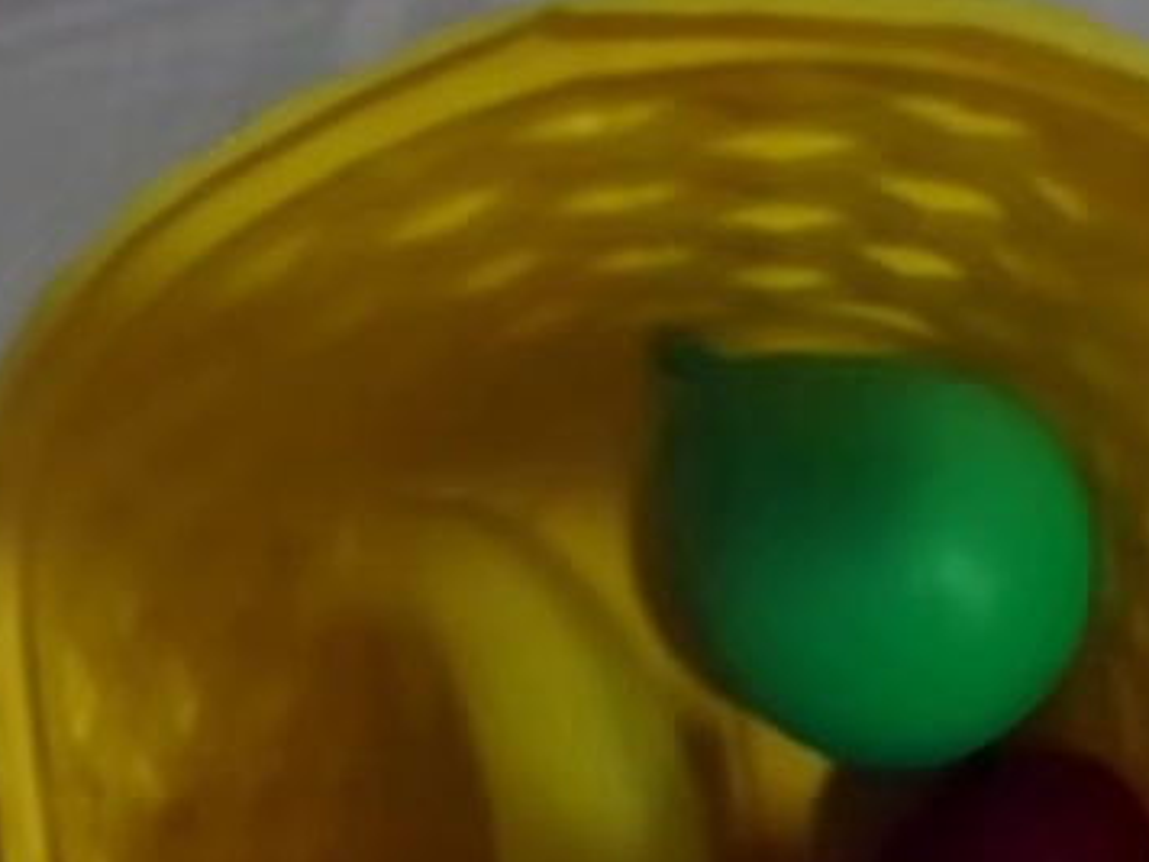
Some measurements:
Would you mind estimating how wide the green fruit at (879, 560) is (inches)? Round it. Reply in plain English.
The width of the green fruit at (879, 560) is 3 inches.

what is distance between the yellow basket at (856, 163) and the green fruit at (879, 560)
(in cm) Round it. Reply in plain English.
The green fruit at (879, 560) lies at a distance from the yellow basket at (856, 163) of about 6 centimetres.

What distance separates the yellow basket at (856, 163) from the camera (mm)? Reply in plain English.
The depth of the yellow basket at (856, 163) is 180 millimetres.

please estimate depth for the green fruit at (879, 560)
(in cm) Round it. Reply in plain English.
The depth of the green fruit at (879, 560) is 20 centimetres.

